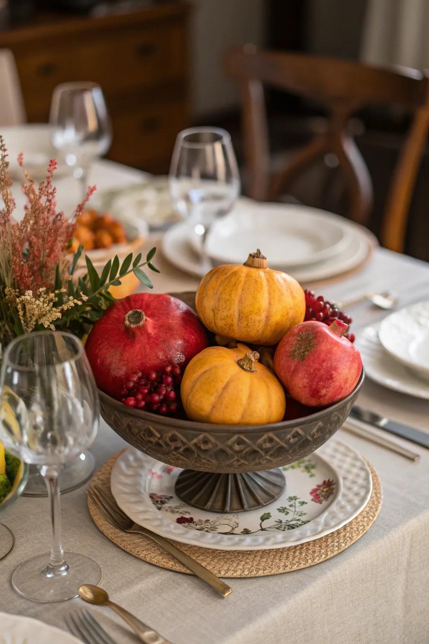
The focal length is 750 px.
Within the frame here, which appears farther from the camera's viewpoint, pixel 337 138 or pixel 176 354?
pixel 337 138

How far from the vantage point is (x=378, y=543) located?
2.34ft

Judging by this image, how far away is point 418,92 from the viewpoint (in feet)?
5.69

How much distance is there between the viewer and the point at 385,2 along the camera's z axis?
4.01 metres

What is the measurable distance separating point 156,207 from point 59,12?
268 centimetres

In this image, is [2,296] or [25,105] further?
[25,105]

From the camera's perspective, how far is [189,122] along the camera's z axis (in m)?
4.38

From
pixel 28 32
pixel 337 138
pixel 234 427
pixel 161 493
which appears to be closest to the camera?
pixel 234 427

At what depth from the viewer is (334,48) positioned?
489cm

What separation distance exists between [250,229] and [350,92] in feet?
2.13

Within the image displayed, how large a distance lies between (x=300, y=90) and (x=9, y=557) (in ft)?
5.38

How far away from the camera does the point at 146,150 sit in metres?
4.21

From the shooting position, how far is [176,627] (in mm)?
617

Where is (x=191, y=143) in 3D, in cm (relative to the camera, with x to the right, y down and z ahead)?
(-4, -29, 122)

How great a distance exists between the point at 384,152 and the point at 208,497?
1.68 m

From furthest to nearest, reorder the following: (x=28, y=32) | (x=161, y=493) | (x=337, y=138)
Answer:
(x=28, y=32) → (x=337, y=138) → (x=161, y=493)

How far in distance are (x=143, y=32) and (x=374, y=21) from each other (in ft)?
4.11

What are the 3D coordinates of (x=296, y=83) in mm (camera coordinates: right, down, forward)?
(221, -639, 2023)

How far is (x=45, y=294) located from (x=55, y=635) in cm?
33

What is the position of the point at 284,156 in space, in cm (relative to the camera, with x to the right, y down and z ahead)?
(27, -63, 288)

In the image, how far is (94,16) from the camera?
12.2 ft

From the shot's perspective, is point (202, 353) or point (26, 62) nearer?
point (202, 353)

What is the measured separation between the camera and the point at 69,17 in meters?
3.70
